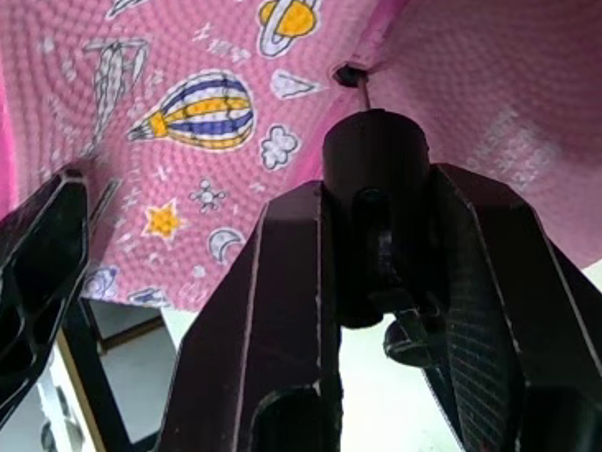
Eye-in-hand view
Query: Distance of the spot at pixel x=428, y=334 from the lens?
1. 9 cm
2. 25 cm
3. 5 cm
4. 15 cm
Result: 1
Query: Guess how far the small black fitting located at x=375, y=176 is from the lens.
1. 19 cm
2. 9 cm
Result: 2
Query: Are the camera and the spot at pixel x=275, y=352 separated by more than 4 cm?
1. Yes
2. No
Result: 1
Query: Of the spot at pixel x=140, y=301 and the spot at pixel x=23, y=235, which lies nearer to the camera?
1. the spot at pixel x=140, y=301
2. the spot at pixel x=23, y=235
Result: 2
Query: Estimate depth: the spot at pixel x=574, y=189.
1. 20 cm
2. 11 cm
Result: 2
